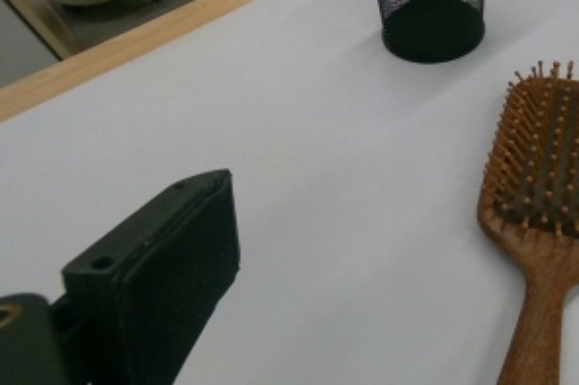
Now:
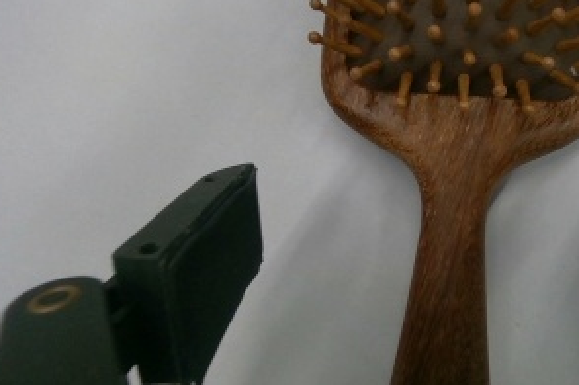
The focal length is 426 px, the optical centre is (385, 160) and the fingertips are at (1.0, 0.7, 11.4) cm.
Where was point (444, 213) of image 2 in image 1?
[540, 293]
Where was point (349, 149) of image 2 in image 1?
[481, 257]
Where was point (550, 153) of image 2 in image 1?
out of view
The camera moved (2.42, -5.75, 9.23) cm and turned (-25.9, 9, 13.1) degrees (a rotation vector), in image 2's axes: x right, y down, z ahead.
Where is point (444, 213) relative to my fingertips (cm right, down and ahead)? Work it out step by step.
Match in image 1: (540, 293)
Lens distortion: small
Corrected for the turn = (540, 293) rotated by (25.9, -9, -13.1) degrees = (468, 67)
Disparity in y = 67 − 213 = -146 px
Pixels from centre = 67 − 160 = -93 px
Depth = (focal length × move down − pixels from centre × move ahead) ÷ disparity = (426 × (-5.75) − (-93) × 9.23) ÷ (-146) = (-2449.5 − (-858.39)) ÷ (-146) = -1591.11 ÷ (-146) = 10.9 cm
Right of the camera = (x − centre x) × depth ÷ focal length = (444 − 385) × 10.9 ÷ 426 = 1.5 cm
Down from the camera = (y − centre y) × depth ÷ focal length = (213 − 160) × 10.9 ÷ 426 = 1.4 cm
Offset = (right, down, depth) − fingertips = (1.5, 1.4, 10.9) − (1.0, 0.7, 11.4) = (0.5, 0.7, -0.5) cm
Between the fingers? yes
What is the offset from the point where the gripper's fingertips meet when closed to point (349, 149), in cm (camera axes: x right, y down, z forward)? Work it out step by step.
Match in image 1: (481, 257)
Lens distortion: small
Corrected for the turn = (481, 257) rotated by (25.9, -9, -13.1) degrees = (410, 46)
Disparity in y = 46 − 149 = -103 px
Pixels from centre = 46 − 160 = -114 px
Depth = (focal length × move down − pixels from centre × move ahead) ÷ disparity = (426 × (-5.75) − (-114) × 9.23) ÷ (-103) = (-2449.5 − (-1052.22)) ÷ (-103) = -1397.28 ÷ (-103) = 13.6 cm
Right of the camera = (x − centre x) × depth ÷ focal length = (349 − 385) × 13.6 ÷ 426 = -1.1 cm
Down from the camera = (y − centre y) × depth ÷ focal length = (149 − 160) × 13.6 ÷ 426 = -0.4 cm
Offset = (right, down, depth) − fingertips = (-1.1, -0.4, 13.6) − (1.0, 0.7, 11.4) = (-2.1, -1.1, 2.2) cm
Between the fingers? no
